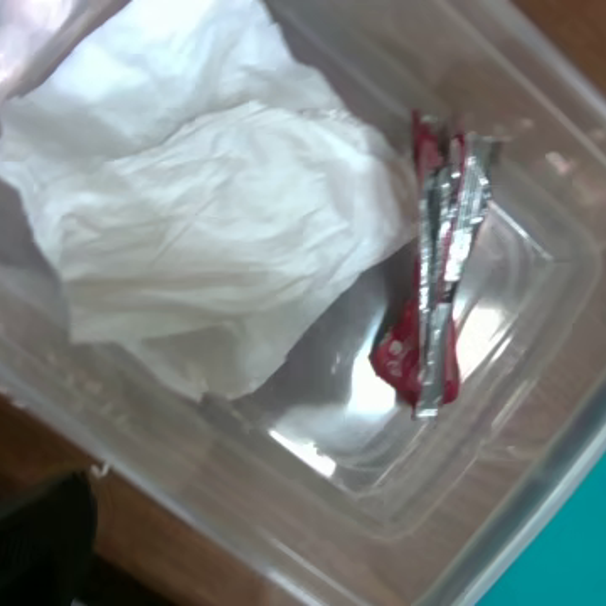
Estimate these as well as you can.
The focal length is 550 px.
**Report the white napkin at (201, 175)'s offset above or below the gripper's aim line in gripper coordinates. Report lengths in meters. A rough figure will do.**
Up 0.02 meters.

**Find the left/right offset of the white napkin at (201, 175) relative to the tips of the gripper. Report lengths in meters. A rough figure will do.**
Left 0.07 meters.

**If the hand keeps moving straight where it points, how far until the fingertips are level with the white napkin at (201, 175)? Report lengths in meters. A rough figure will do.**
0.16 meters.

